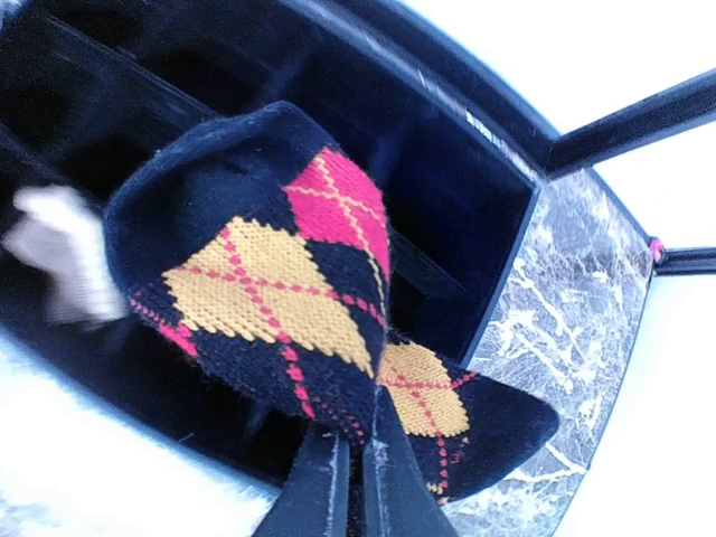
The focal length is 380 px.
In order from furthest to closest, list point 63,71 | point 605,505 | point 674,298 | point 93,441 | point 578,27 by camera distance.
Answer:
point 674,298, point 605,505, point 93,441, point 63,71, point 578,27

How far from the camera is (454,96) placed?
21.7cm

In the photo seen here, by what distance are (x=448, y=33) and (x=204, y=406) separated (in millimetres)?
256

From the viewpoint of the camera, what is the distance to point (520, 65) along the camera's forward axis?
19.0 cm

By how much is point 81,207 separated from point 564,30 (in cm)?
27.9

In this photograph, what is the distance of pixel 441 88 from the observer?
215 mm

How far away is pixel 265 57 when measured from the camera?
218mm

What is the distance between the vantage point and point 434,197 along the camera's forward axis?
27.4cm

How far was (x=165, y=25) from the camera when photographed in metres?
0.193

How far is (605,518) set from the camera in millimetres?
340

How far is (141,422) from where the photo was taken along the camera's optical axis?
0.156 m

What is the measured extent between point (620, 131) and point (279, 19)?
0.212 meters

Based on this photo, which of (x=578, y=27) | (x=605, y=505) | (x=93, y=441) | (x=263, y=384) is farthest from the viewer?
(x=605, y=505)

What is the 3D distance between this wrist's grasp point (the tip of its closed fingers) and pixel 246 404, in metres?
0.148

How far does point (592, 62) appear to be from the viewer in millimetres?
161

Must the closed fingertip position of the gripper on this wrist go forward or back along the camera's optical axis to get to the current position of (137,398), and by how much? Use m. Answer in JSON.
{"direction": "forward", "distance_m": 0.084}

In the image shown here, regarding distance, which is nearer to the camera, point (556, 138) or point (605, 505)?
point (556, 138)

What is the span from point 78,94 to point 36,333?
0.473 feet

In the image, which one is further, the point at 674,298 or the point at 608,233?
the point at 674,298

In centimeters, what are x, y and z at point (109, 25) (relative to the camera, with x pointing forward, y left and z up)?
(18.3, 15.6, 16.1)

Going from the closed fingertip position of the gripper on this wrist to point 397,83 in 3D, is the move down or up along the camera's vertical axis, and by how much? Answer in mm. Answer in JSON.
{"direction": "up", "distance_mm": 142}

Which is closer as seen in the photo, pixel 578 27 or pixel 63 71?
pixel 578 27

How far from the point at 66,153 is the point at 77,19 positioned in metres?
0.095

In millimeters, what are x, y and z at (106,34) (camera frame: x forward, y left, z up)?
(183, 156, 153)

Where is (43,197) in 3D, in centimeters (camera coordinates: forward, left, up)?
(16.4, 16.9, 4.0)

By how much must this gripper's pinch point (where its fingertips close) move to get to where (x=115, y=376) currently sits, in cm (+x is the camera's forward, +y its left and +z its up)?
(8.6, 11.9, -2.5)

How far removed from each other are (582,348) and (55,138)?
0.489 m
